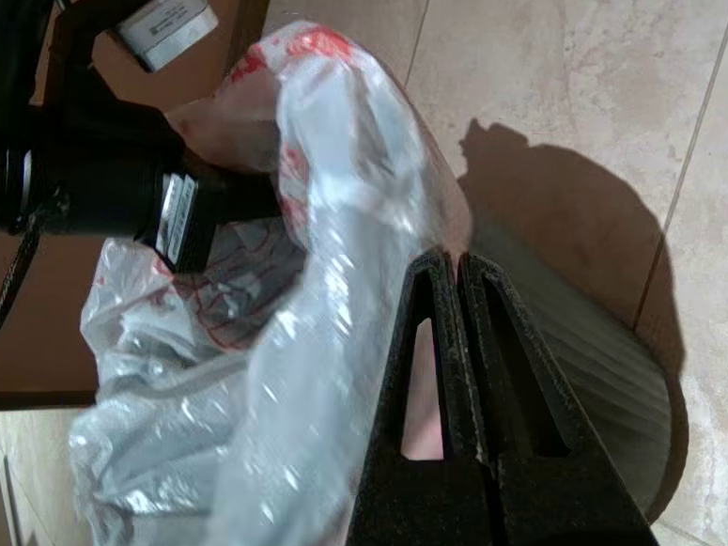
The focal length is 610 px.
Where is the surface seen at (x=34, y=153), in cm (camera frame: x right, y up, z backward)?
(-14.2, 5.1, -27.4)

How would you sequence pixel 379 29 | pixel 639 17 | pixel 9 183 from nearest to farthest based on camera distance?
pixel 9 183, pixel 639 17, pixel 379 29

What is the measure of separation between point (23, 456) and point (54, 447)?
0.166 meters

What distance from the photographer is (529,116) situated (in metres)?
0.519

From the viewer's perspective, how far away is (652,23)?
0.447 metres

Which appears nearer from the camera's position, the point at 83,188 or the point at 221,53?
the point at 83,188

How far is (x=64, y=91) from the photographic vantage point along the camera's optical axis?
0.281m

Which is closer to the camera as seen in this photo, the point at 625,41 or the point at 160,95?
the point at 625,41

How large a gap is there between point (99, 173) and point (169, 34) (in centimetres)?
7.1

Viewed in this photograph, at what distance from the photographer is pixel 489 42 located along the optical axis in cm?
55.9

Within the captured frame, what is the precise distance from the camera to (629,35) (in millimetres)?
460

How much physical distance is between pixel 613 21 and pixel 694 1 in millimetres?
61

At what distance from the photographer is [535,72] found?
1.702ft

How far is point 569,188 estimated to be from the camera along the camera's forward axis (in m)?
0.483

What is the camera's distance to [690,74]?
0.422 m

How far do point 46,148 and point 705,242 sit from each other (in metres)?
0.395

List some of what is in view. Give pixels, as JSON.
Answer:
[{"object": "bin", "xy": [606, 367]}]

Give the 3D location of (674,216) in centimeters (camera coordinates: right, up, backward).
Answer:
(22.2, 4.0, -41.8)
